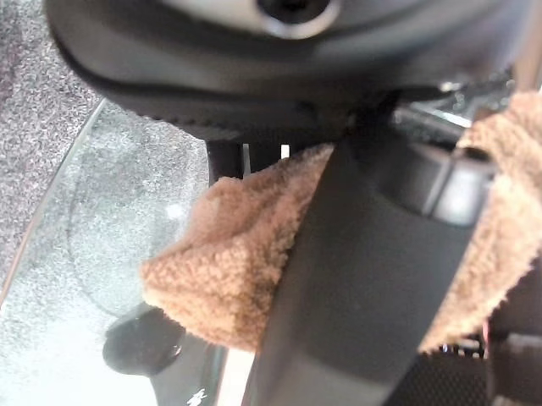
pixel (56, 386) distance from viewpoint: 544 millimetres
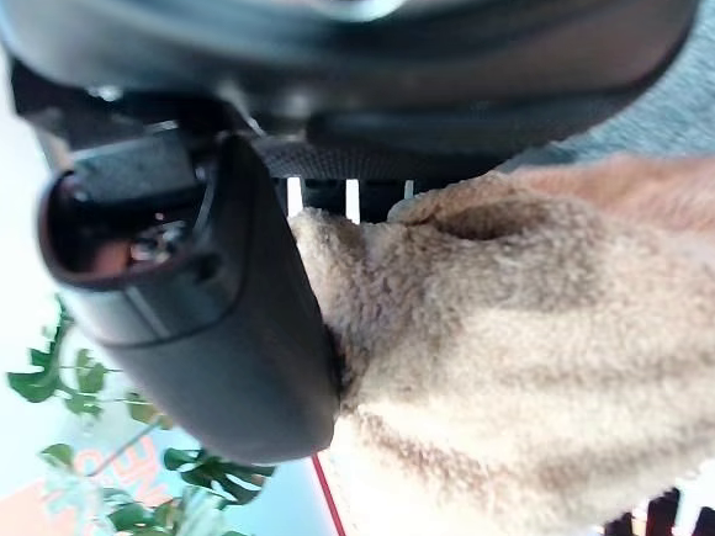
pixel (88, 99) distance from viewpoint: 51 millimetres
